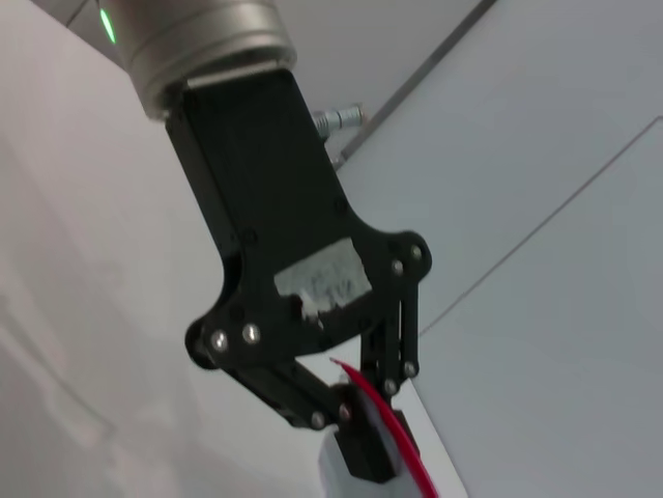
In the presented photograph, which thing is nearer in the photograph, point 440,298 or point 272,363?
point 272,363

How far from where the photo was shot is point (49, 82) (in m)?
0.423

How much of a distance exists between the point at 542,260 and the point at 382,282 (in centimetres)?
39.7

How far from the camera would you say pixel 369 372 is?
0.191 m

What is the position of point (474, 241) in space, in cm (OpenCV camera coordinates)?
(13.2, -0.9, 61.0)

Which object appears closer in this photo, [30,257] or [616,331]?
[30,257]

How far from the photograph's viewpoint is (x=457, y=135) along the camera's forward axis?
69.5 cm

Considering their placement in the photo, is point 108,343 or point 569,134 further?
point 569,134

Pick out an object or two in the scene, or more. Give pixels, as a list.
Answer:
- red zipper strip (400, 441)

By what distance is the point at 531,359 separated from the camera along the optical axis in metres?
0.518

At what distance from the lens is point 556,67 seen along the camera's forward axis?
0.628 meters

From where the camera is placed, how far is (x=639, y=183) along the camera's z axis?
1.677 ft

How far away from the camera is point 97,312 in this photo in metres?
0.281

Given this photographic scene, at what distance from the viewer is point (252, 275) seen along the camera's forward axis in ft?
0.550

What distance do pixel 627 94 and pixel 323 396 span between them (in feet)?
1.594

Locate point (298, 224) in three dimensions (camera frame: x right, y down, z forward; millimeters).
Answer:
(-11, -7, 176)

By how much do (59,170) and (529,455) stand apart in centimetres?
38.6

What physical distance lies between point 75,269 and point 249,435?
0.112 m
